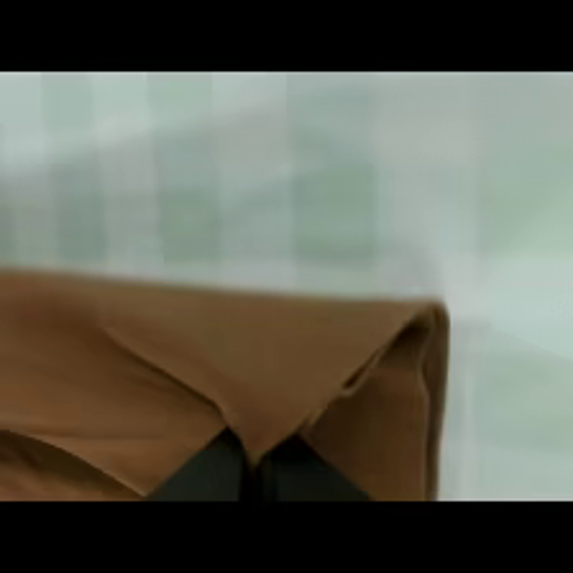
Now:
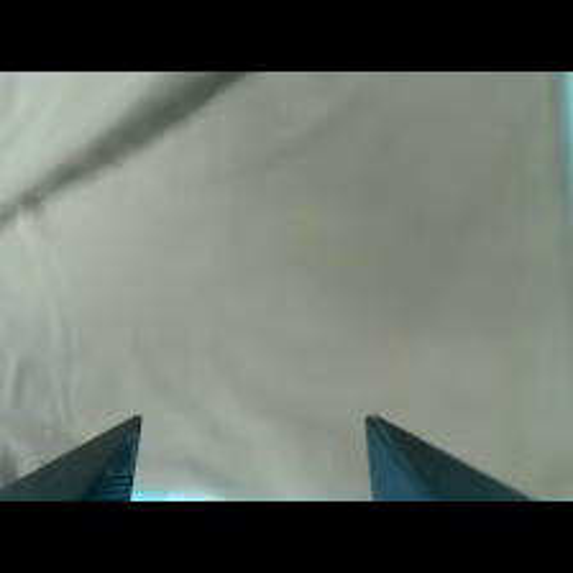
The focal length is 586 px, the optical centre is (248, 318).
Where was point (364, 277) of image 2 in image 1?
out of view
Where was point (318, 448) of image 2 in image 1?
out of view
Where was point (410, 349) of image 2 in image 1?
out of view
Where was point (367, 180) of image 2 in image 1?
out of view
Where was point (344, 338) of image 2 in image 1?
out of view
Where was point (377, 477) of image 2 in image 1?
on the gripper
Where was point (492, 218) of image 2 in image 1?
out of view
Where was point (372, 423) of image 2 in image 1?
on the gripper
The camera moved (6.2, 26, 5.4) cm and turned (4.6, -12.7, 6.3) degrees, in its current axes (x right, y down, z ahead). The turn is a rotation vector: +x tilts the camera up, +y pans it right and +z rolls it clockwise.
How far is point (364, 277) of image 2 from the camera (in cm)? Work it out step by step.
In image 1: out of view, so can't triangulate
Depth by eye ≈ 24.9 cm
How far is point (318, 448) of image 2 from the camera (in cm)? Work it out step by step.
In image 1: out of view, so can't triangulate
Depth by eye ≈ 28.4 cm
